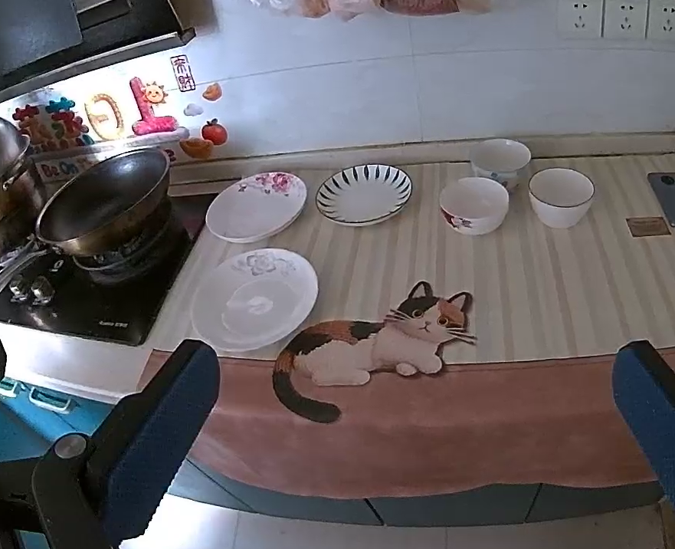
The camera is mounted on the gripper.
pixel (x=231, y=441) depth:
0.662 m
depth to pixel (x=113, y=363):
0.719 m
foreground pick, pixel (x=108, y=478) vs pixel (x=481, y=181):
pixel (x=108, y=478)
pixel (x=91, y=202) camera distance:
0.902 m
